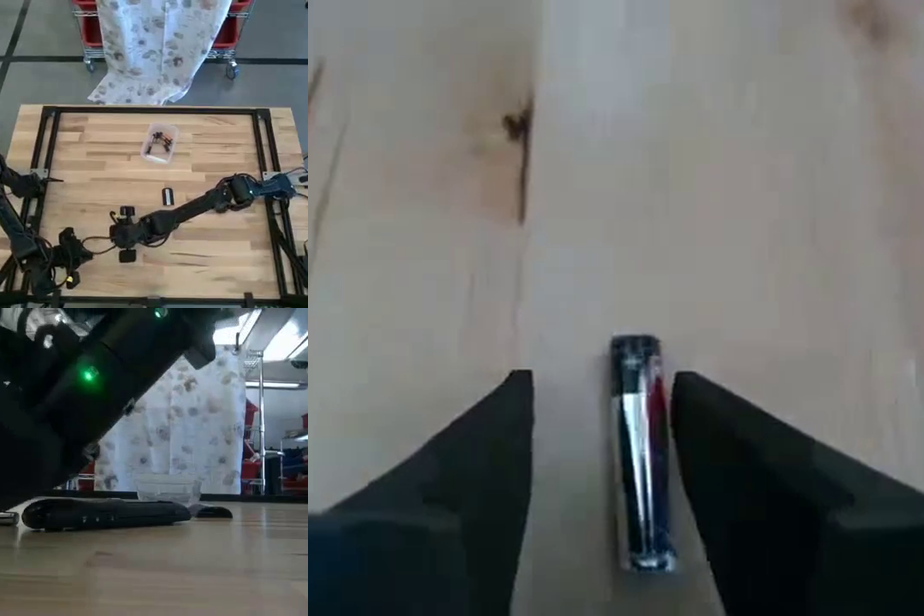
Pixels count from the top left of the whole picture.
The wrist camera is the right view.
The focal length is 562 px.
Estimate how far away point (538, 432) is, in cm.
9.2
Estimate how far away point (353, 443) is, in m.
0.084
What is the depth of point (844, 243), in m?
0.115
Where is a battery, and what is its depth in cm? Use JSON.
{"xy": [640, 448], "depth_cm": 9.1}
